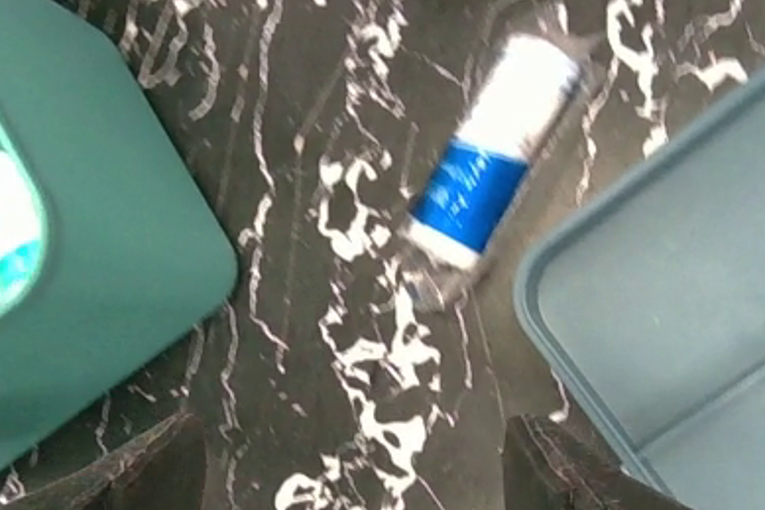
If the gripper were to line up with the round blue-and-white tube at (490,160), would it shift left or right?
From what I can see, right.
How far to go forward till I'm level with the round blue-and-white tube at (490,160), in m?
Approx. 0.138 metres.
